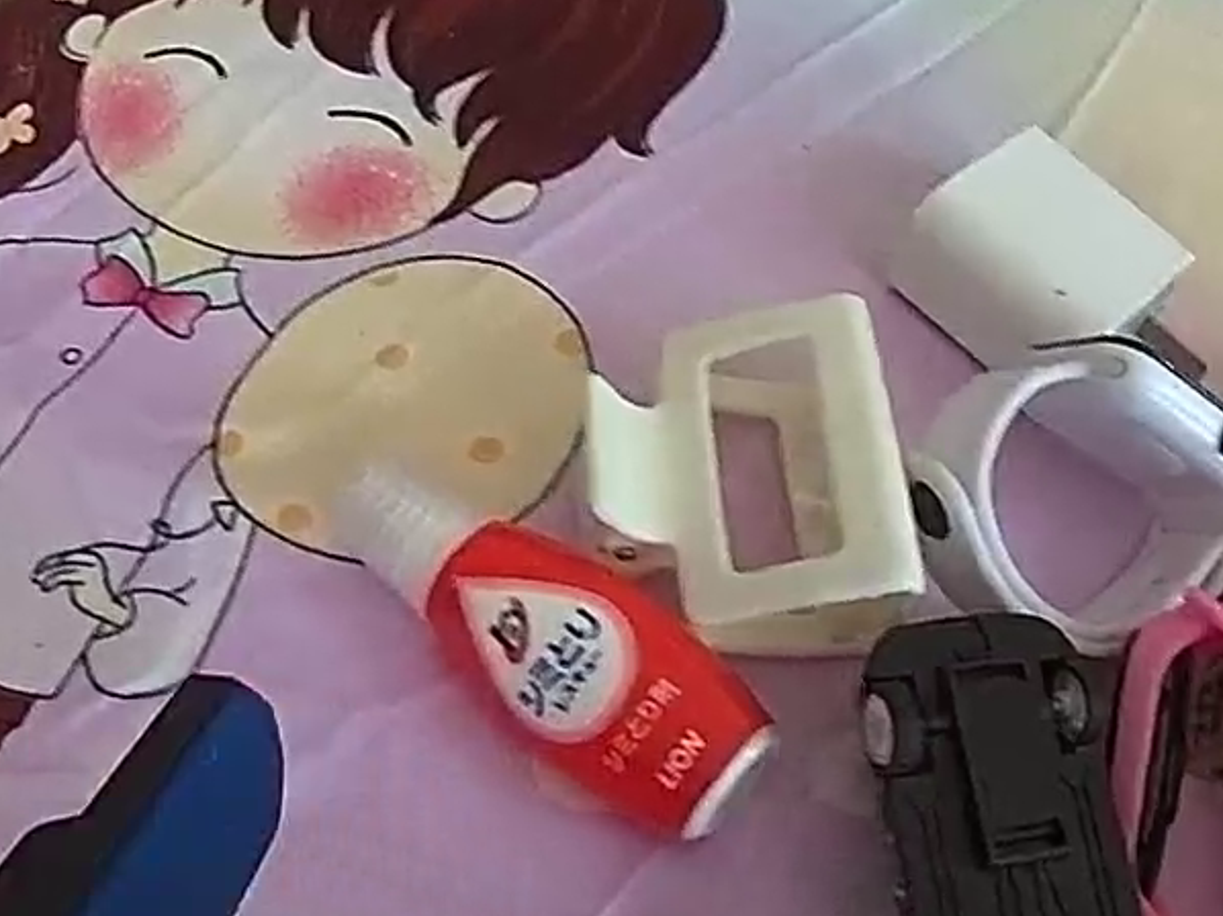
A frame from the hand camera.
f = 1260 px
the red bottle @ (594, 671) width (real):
2.5 centimeters
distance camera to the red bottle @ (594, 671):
16.7 centimeters
